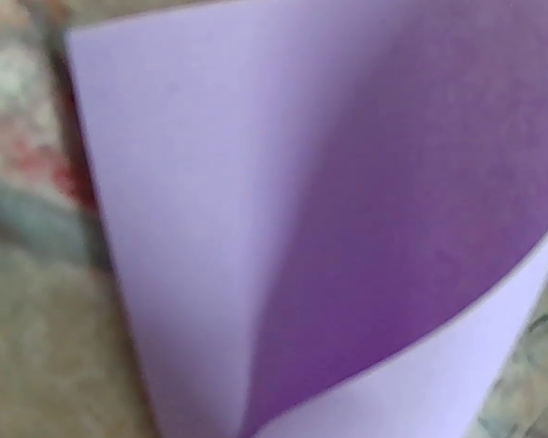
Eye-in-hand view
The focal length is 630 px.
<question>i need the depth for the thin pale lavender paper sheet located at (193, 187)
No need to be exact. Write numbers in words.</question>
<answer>seventy-two millimetres</answer>
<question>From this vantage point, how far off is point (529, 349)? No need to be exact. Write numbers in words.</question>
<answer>one hundred sixty-six millimetres</answer>
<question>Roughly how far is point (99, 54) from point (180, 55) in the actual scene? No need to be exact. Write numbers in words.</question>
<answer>ten millimetres</answer>
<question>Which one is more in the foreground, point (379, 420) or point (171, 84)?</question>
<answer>point (171, 84)</answer>
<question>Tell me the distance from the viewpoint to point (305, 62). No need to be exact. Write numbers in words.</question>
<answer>seventy-eight millimetres</answer>
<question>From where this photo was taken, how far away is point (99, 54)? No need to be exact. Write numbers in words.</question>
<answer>sixty-four millimetres</answer>
